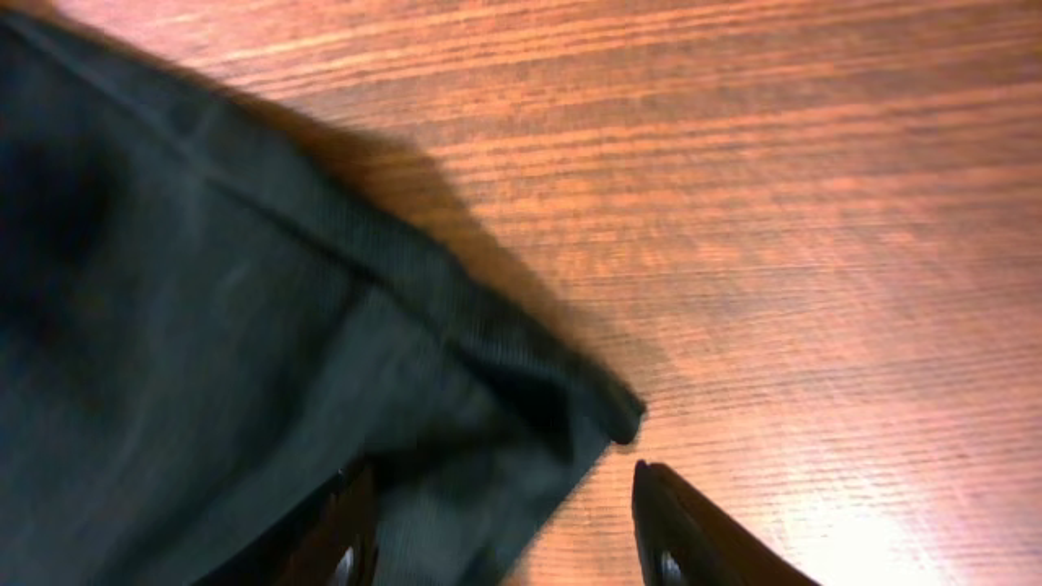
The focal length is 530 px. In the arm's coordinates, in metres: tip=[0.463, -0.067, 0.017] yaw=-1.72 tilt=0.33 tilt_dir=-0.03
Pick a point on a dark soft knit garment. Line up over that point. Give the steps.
Dark soft knit garment: at (254, 341)
Spot straight below the gripper: (519, 437)
Gap right in the picture ≈ -0.062 m
Gap up in the picture ≈ 0.020 m
Picture right, in the arm's axes = (cos(yaw), sin(yaw)) = (cos(-1.72), sin(-1.72)) = (-0.149, -0.989)
Picture up, in the arm's axes = (-sin(yaw), cos(yaw)) = (0.989, -0.149)
Move = gap right × picture right + gap up × picture up = -0.062 × (-0.149, -0.989) + 0.020 × (0.989, -0.149) = (0.029, 0.058) m
Target = tip + move = (0.463, -0.067) + (0.029, 0.058) = (0.492, -0.009) m
Distance to move = √(0.029² + 0.058²) = 0.065 m
Lined up before the move (within 0.02 m)? 0.065 ≥ 0.02, so no
